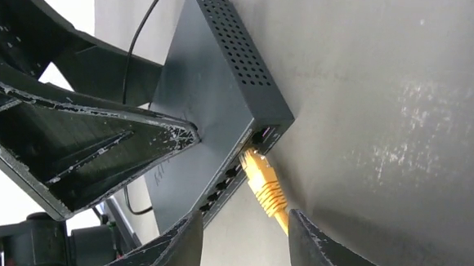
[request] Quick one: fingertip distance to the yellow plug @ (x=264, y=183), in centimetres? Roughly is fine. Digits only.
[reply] 2
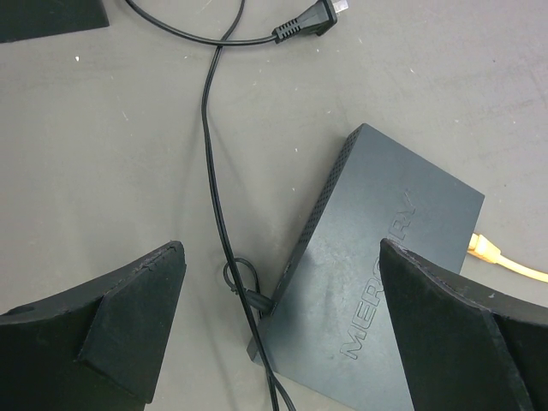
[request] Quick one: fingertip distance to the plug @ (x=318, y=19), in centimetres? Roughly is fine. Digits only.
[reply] 17
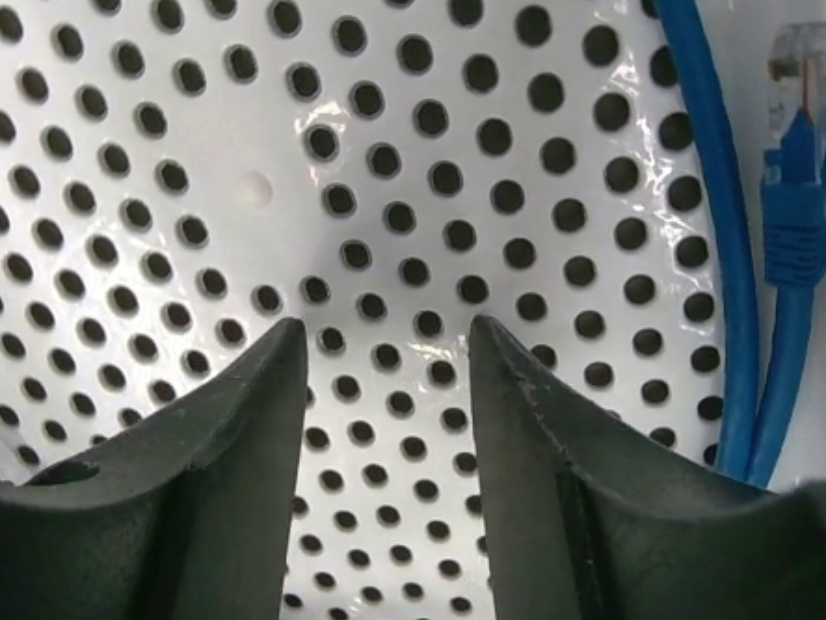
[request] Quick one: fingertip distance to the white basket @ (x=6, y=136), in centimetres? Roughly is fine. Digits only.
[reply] 9
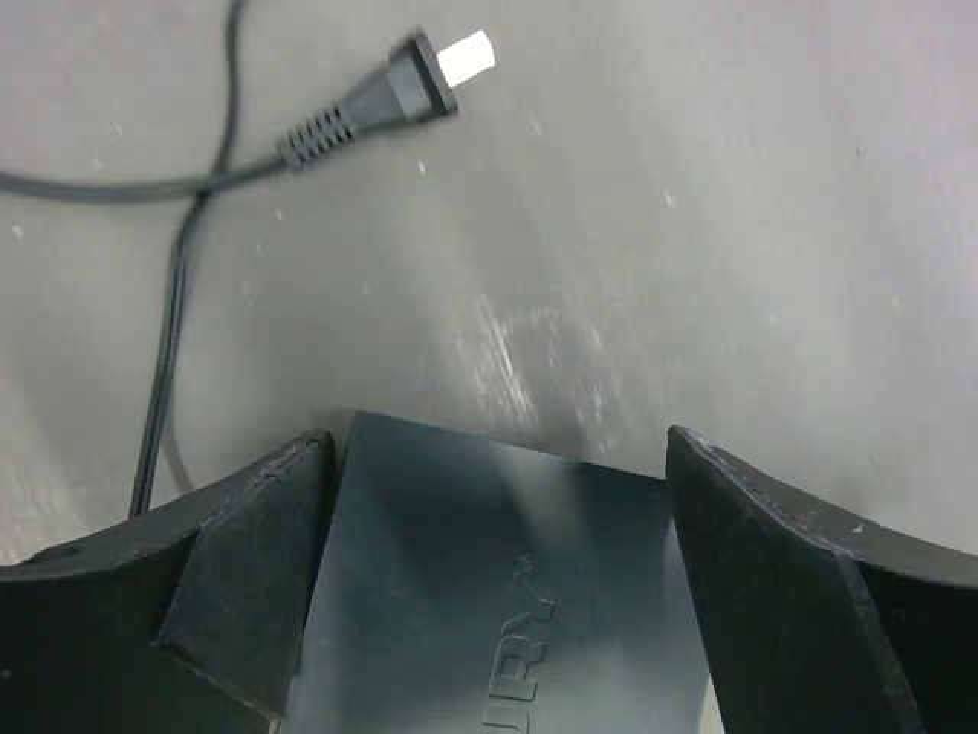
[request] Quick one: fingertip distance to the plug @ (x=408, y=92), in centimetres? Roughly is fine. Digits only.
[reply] 9
